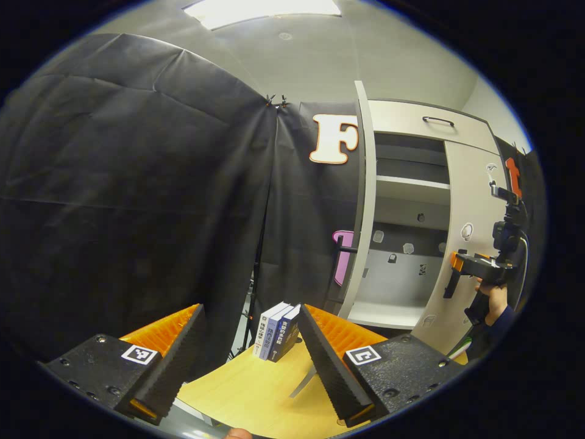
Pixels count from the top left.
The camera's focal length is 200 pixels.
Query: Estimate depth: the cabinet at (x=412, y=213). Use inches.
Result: 26.4 in
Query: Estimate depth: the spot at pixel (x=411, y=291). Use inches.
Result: 24.7 in
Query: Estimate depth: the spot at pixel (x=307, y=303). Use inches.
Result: 33.2 in
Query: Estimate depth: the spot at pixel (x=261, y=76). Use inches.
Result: 62.7 in
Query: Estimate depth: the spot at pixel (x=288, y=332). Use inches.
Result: 23.8 in
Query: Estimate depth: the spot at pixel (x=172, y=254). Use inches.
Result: 17.7 in
